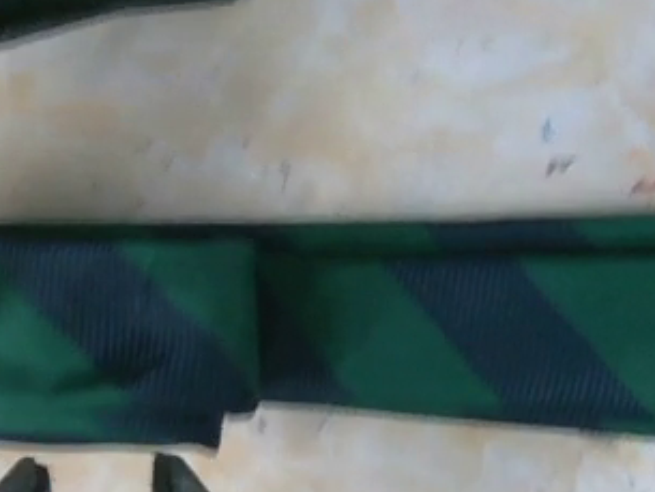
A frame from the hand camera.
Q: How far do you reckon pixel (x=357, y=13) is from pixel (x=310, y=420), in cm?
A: About 9.2 centimetres.
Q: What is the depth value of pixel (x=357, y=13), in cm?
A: About 21.6 centimetres.
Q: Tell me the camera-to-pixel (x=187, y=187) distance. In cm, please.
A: About 22.3 centimetres.
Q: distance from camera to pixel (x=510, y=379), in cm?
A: About 20.1 centimetres.
